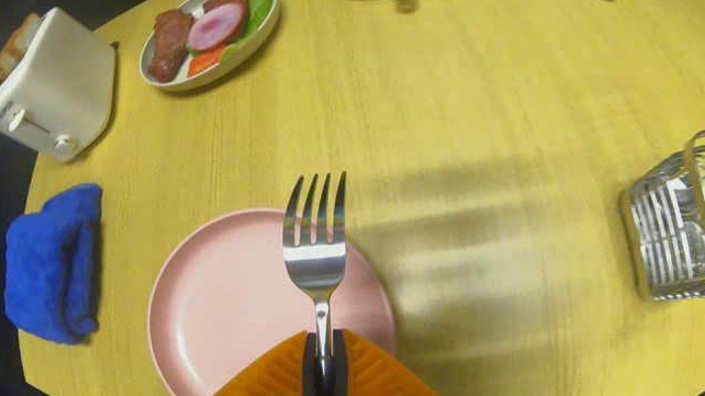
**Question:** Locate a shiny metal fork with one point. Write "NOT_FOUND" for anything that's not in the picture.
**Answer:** (315,248)

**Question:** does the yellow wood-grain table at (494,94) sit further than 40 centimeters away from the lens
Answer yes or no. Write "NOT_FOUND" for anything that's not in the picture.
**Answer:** no

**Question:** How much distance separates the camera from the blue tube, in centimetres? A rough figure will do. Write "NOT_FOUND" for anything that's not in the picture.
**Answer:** NOT_FOUND

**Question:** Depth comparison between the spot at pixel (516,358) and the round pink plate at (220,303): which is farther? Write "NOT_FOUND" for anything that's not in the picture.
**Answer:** That would be the round pink plate at (220,303).

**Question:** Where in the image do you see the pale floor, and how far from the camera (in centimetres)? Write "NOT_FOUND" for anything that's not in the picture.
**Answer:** NOT_FOUND

